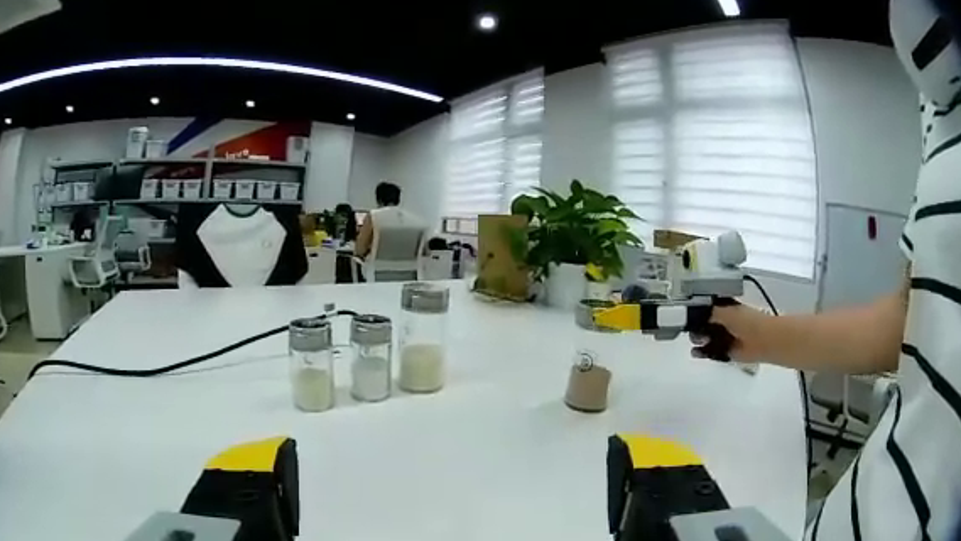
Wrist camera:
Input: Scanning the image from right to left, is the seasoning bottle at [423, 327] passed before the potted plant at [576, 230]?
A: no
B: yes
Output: A: no
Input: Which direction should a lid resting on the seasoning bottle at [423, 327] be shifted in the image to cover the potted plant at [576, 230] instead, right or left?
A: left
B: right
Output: B: right
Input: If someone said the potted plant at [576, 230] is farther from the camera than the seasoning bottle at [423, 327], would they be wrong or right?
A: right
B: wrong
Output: A: right
